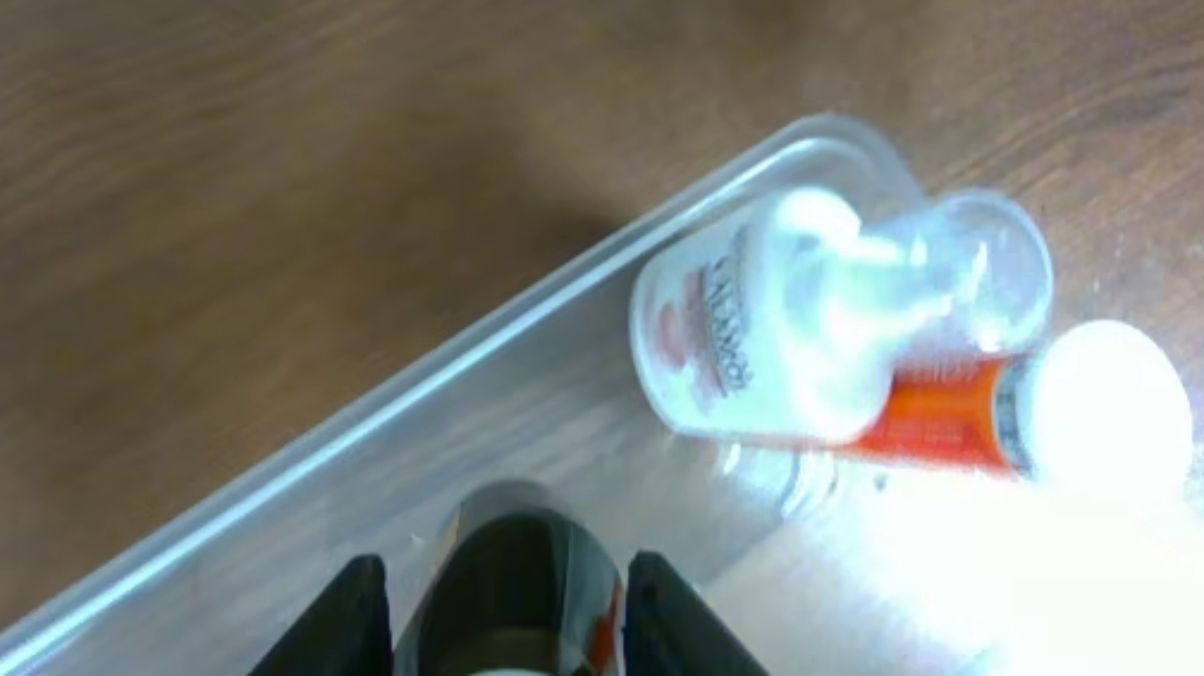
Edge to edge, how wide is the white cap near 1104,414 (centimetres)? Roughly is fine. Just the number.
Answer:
3
